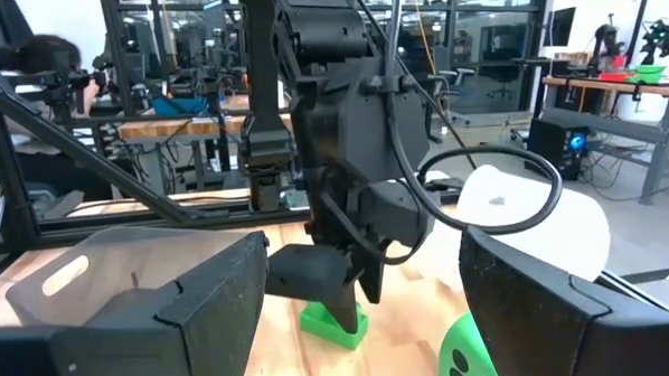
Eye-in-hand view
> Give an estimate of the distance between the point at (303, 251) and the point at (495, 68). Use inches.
approximately 207.0 in
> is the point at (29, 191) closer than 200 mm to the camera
no
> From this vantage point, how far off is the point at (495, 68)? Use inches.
approximately 188.6 in
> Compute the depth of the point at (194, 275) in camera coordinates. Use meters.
approximately 0.076 m
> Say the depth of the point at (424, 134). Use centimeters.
approximately 23.7 cm
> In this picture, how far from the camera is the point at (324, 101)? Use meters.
approximately 0.245 m
